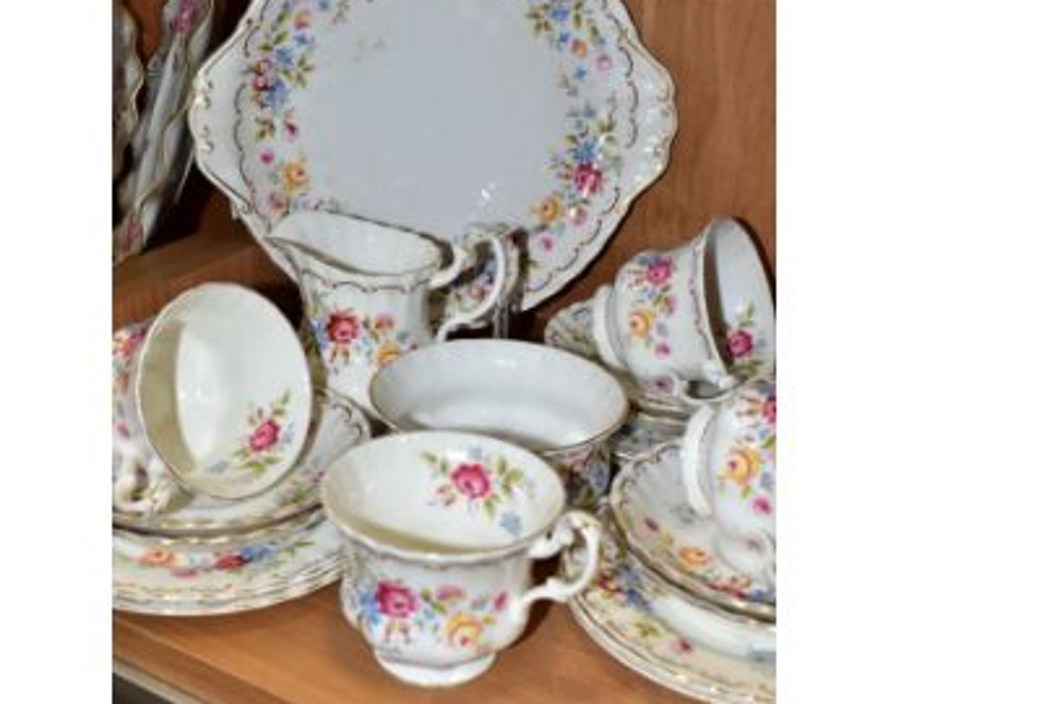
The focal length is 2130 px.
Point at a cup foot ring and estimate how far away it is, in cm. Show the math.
Pixel: (436, 674)
Edges: (379, 663), (491, 666)
Size in the image = sqrt((491 - 379)^2 + (666 - 663)^2) = 112 px
True size ≈ 4.6 cm
Depth = focal length * true size / size in the image = 2130 * 4.6 / 112 = 87.5 cm
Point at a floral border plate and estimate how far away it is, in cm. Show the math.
Pixel: (438, 87)
Edges: (204, 66), (673, 108)
Size in the image = sqrt((673 - 204)^2 + (108 - 66)^2) = 471 px
True size ≈ 24.3 cm
Depth = focal length * true size / size in the image = 2130 * 24.3 / 471 = 109.9 cm
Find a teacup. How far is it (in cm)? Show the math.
Pixel: (449, 548)
Edges: (368, 642), (530, 454)
Size in the image = sqrt((530 - 368)^2 + (642 - 454)^2) = 248 px
True size ≈ 10.1 cm
Depth = focal length * true size / size in the image = 2130 * 10.1 / 248 = 86.7 cm
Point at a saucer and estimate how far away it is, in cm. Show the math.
Pixel: (222, 572)
Edges: (113, 582), (339, 559)
Size in the image = sqrt((339 - 113)^2 + (582 - 559)^2) = 227 px
True size ≈ 9.9 cm
Depth = focal length * true size / size in the image = 2130 * 9.9 / 227 = 92.9 cm
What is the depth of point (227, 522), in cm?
94.8
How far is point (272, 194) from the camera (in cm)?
112.0
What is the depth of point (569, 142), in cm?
109.0
